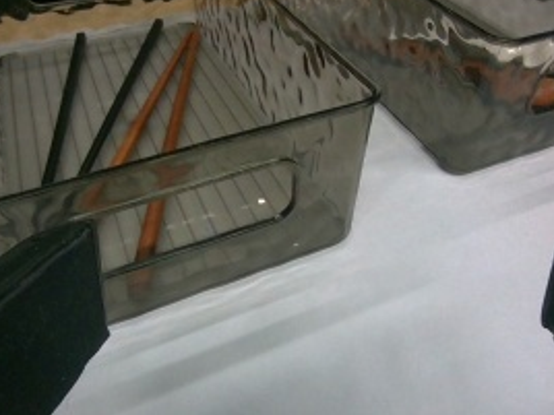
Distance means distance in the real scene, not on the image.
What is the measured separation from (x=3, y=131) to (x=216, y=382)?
21.0cm

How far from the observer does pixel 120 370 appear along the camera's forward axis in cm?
16.9

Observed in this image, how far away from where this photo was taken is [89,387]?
16.5 cm

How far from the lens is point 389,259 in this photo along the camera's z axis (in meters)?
0.206

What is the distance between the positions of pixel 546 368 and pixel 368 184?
0.384 ft

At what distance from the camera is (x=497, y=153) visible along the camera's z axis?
0.243m

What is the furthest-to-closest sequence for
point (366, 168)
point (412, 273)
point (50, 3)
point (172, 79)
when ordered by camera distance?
point (50, 3) > point (172, 79) > point (366, 168) > point (412, 273)

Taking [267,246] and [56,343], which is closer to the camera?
[56,343]

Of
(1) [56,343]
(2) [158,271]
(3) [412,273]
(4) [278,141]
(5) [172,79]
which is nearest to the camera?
(1) [56,343]

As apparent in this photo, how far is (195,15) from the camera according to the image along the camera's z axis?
366 mm

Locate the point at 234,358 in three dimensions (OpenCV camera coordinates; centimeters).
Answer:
(-1.6, 5.9, 17.3)

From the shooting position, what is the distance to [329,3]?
31.5 centimetres

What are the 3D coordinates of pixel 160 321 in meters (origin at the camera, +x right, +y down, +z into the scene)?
(-0.048, 0.047, 0.183)

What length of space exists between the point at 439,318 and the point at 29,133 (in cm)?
24.9

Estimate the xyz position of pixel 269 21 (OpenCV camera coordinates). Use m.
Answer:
(-0.004, -0.095, 0.232)

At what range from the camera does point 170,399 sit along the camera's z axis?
162 mm

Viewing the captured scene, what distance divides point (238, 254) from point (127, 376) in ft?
0.205

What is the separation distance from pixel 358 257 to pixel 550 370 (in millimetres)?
87

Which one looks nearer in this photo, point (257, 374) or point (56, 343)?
point (56, 343)

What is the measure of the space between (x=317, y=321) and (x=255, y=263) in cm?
3.6

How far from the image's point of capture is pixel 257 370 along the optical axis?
0.555 feet

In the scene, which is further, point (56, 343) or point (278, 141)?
point (278, 141)

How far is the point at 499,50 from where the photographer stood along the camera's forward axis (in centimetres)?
19.2
